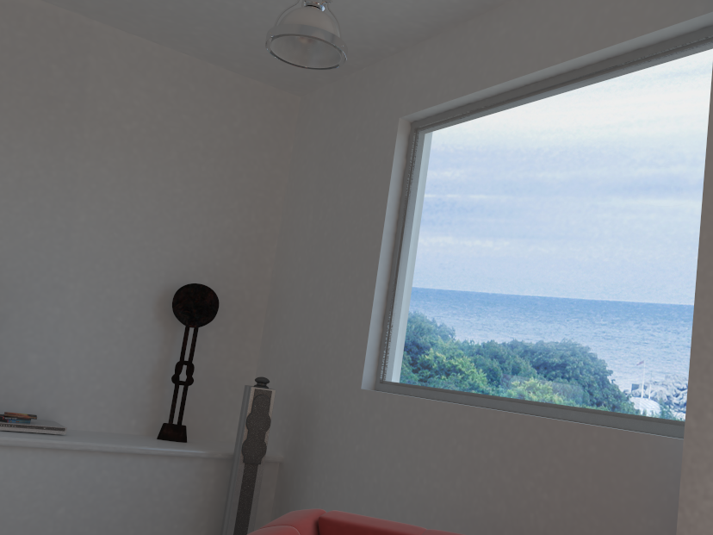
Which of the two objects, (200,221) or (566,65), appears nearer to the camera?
(566,65)

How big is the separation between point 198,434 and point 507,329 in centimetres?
282

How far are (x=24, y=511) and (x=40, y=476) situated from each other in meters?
0.21

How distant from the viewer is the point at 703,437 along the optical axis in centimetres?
265

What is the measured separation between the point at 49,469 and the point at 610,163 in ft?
12.0

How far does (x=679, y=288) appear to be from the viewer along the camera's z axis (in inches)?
127

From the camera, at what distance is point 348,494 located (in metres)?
4.71

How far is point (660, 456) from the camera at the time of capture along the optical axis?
3.00 meters

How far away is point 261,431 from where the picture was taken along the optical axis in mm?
5034

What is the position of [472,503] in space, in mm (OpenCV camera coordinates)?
(581, 1184, 3813)

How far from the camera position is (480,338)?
420 centimetres

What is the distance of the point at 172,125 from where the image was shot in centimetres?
579

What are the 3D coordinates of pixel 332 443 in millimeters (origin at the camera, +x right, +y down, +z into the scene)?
(-153, 1141, 4970)

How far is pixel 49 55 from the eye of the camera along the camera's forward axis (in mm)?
5331

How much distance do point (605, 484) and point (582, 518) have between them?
19 cm

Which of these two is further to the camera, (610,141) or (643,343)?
(610,141)

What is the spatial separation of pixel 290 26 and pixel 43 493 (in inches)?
124

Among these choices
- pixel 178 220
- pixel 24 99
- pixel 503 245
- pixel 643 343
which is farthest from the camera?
pixel 178 220

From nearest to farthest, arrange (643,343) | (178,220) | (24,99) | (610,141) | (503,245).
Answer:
(643,343)
(610,141)
(503,245)
(24,99)
(178,220)

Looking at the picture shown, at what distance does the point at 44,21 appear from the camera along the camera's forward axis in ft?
17.5

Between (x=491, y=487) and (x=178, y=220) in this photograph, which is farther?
(x=178, y=220)

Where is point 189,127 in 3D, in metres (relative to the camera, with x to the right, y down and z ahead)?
(-1.27, -1.07, 5.86)

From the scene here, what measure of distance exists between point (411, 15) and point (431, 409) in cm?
240
